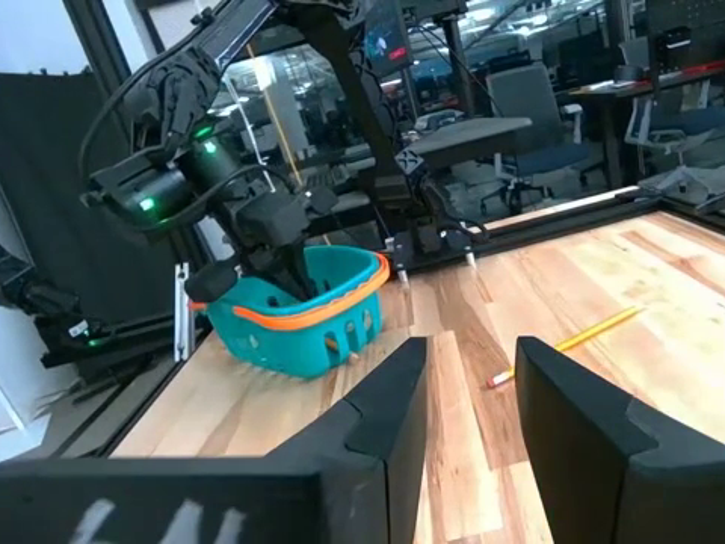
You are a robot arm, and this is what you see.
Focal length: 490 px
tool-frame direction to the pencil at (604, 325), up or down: Down
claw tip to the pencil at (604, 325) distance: 40.5 centimeters
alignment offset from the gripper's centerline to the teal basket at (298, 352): Left: 14.4 centimeters / down: 19.5 centimeters
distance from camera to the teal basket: 49.7 centimeters
